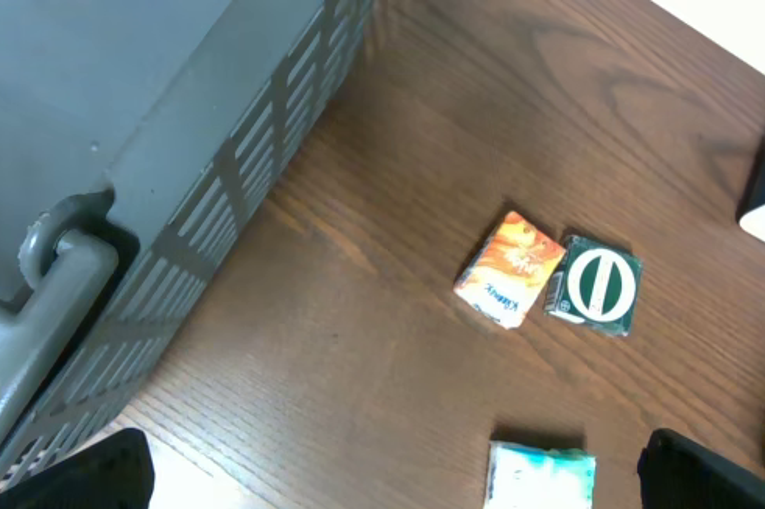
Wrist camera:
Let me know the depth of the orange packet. 36.9cm.
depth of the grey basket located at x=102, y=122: 36.3cm.
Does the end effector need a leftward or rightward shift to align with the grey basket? Left.
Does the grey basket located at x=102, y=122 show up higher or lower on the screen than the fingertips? Higher.
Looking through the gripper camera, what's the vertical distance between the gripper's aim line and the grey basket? Up by 1.6cm.
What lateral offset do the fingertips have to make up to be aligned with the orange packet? Right by 8.2cm.
